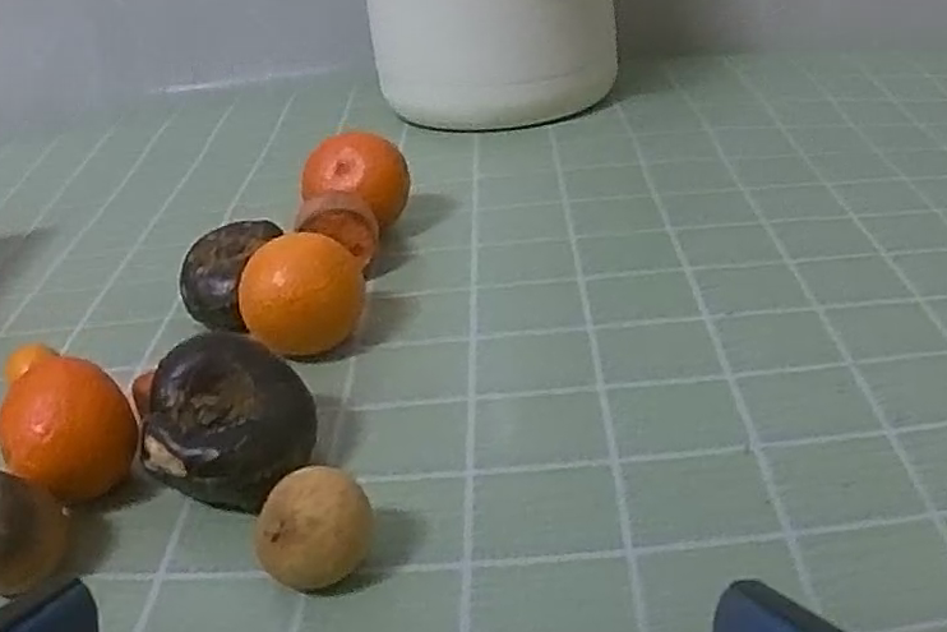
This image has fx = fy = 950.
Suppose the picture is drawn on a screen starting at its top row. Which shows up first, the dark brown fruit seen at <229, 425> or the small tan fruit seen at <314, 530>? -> the dark brown fruit
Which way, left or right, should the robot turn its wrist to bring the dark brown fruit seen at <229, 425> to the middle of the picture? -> left
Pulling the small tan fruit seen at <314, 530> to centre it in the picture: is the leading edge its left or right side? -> right
